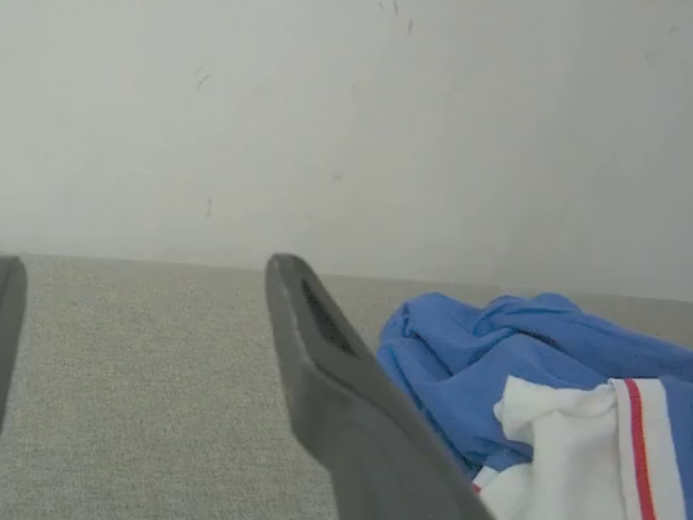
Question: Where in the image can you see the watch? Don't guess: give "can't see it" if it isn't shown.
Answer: can't see it

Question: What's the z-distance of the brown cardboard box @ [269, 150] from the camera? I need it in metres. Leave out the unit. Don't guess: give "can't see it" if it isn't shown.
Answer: can't see it

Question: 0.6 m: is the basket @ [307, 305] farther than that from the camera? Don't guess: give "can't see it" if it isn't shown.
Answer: can't see it

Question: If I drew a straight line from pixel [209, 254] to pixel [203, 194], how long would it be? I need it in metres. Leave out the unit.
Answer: 0.070

